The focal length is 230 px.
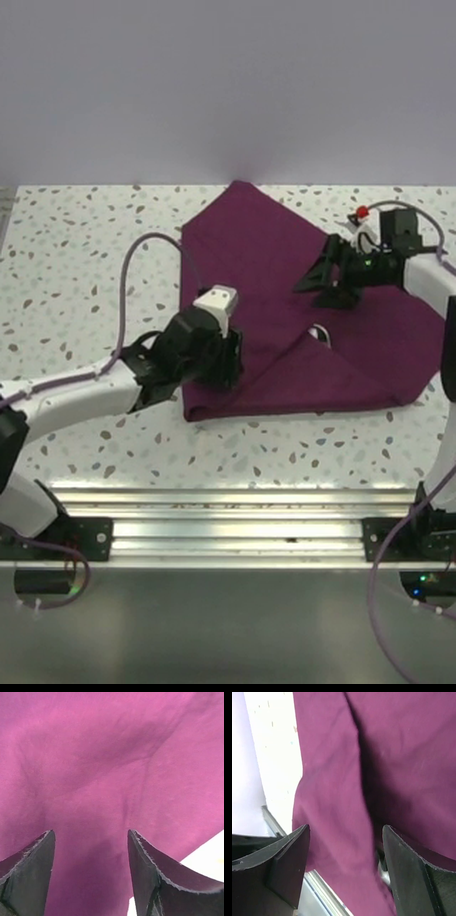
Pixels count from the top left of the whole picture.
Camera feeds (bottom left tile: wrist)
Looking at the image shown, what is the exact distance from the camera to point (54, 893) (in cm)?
19.6

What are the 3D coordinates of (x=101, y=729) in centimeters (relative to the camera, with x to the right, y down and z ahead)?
(-0.9, -6.1, 18.8)

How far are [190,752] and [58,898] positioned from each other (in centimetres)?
19.4

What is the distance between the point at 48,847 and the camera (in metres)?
0.131

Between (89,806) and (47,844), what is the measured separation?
8.9 centimetres

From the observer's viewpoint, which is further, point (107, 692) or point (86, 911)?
point (86, 911)

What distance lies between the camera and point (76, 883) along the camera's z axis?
0.665ft

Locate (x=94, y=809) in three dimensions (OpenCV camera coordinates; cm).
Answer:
(-1.6, 0.5, 21.4)

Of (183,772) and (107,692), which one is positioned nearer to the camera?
(107,692)

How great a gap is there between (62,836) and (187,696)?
0.161 metres

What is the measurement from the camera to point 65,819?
20.5 centimetres

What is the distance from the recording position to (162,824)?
0.240 m

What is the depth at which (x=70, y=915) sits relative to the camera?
196mm

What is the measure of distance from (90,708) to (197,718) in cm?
13.3

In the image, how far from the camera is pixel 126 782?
0.226 meters

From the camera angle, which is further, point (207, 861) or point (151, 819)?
point (207, 861)

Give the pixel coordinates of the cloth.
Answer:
(89, 740)

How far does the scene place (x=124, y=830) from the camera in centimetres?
22.2
